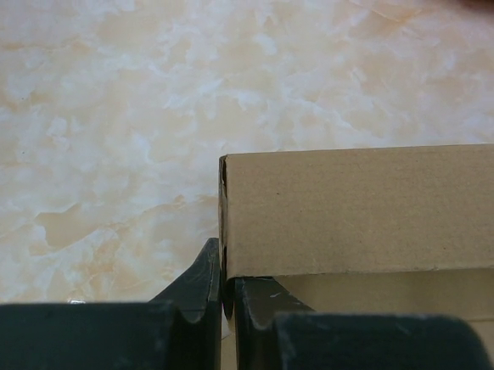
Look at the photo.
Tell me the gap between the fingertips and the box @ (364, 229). Estimated at 6.3 cm.
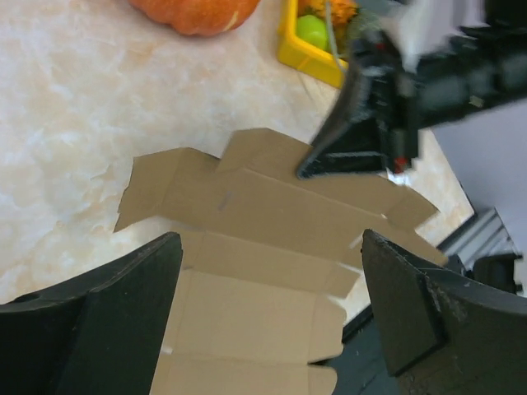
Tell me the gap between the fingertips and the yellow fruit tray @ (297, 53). Estimated at 43.9 cm.
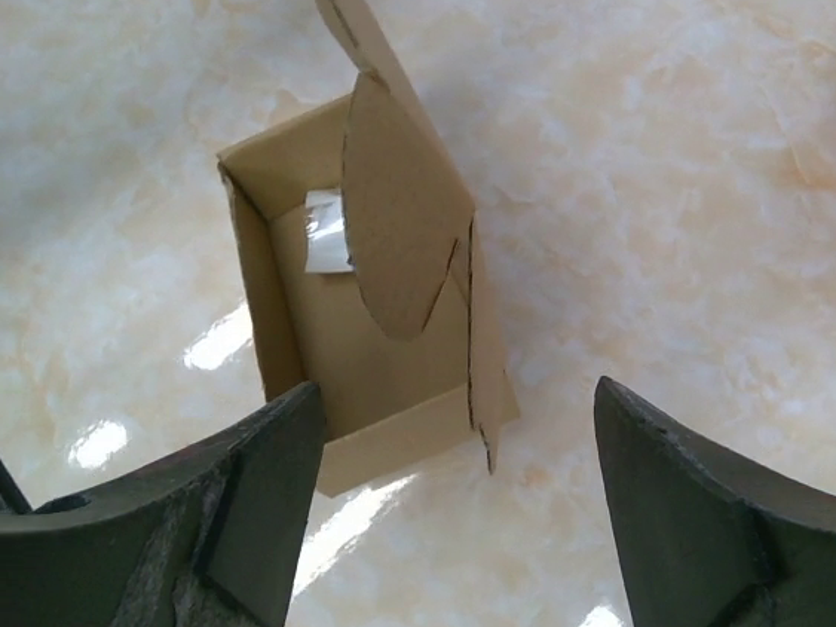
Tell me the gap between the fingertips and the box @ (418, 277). Estimated at 3.5 cm.
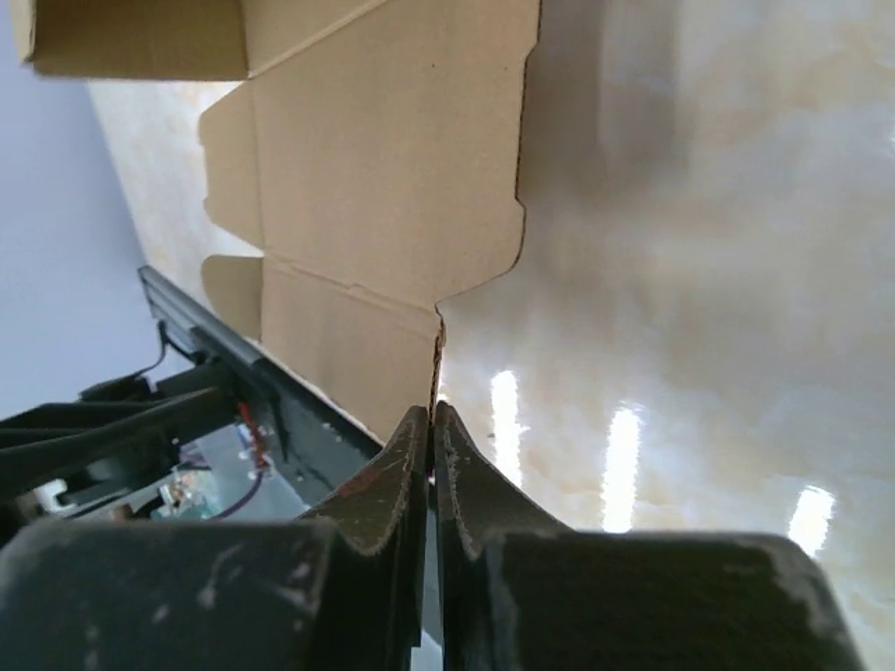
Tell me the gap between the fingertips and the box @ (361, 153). Estimated at 11.9 cm.
